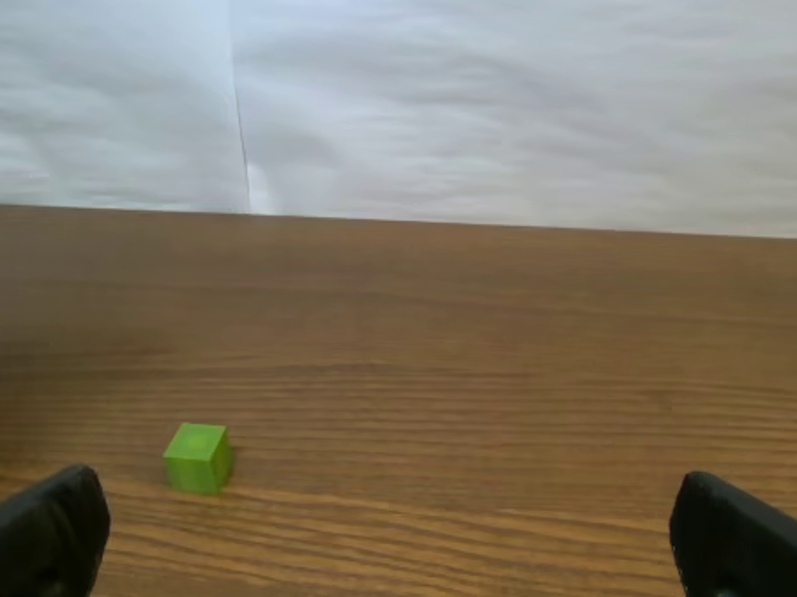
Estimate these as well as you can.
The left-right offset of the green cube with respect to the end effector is 109 millimetres to the left.
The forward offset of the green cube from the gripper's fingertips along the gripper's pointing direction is 140 millimetres.
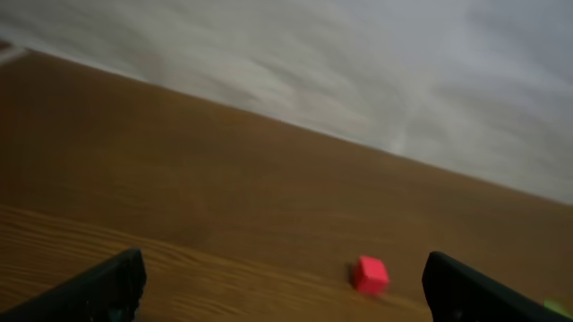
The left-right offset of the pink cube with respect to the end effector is 89 millimetres to the right.
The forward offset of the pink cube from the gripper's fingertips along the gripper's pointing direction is 150 millimetres.
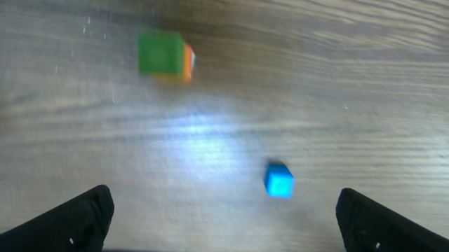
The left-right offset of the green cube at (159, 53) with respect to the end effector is 43 millimetres to the left.
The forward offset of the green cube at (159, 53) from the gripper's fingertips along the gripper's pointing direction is 68 millimetres.
